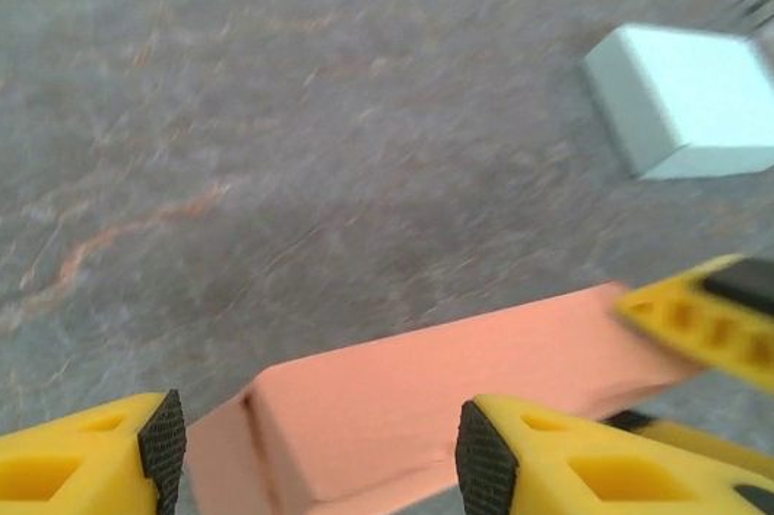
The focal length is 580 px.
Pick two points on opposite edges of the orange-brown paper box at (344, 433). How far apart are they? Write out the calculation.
Actual size ≈ 16.3 cm
Edge pixels: (196, 499), (610, 316)
Apparent size = √((610 − 196)² + (499 − 316)²) = 453 px
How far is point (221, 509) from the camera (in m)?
0.191
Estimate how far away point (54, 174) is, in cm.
25.9
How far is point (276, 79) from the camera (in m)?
0.329
